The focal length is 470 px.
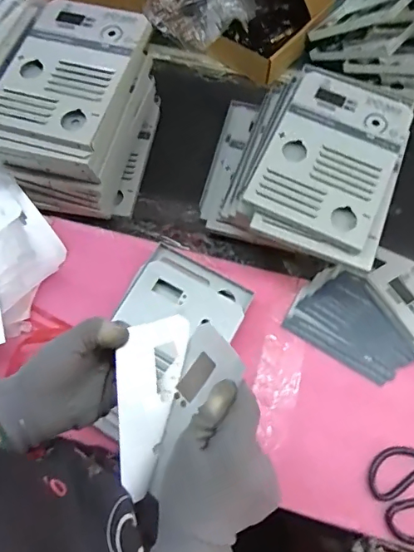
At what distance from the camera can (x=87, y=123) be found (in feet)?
1.800

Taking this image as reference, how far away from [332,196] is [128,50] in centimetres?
32.5

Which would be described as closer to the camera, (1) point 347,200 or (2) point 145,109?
(1) point 347,200

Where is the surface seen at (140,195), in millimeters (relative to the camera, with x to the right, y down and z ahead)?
(-107, -132, 749)

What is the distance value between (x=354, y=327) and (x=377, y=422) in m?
0.120

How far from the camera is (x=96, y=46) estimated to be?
1.953 feet

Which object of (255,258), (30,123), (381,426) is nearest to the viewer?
(30,123)

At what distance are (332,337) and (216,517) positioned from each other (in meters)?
0.351

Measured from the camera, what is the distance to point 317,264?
0.697 metres

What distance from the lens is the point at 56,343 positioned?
423mm

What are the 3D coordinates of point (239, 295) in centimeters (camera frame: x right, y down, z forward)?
(4.5, 2.4, 65.8)

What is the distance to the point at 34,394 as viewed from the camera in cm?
40.6

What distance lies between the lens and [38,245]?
26.71 inches

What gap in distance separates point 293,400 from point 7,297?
40.9cm

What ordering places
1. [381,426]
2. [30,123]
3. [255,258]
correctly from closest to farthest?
[30,123] → [381,426] → [255,258]

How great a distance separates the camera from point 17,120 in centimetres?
55.8

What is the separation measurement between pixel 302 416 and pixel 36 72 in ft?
1.858

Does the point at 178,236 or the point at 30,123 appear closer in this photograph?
the point at 30,123

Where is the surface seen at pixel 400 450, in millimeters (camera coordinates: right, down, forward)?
(236, 208, 610)

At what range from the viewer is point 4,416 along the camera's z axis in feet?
1.316

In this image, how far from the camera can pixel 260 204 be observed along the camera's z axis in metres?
0.566

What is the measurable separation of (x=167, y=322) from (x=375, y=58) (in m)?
0.606

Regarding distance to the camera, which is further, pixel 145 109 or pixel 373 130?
pixel 145 109
